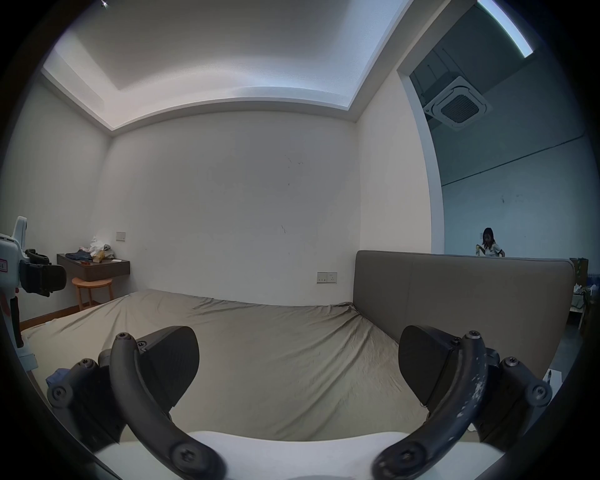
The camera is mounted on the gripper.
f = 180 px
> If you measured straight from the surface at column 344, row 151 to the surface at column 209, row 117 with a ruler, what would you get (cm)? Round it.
Just about 147 centimetres.
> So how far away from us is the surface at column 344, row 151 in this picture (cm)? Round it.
Roughly 154 centimetres from the viewpoint.
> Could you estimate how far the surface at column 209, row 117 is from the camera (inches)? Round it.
Approximately 56 inches.
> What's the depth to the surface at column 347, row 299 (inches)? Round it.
59 inches from the camera.
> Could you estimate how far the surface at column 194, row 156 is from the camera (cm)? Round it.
The camera is 139 centimetres from the surface at column 194, row 156.
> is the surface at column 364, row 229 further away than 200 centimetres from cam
No
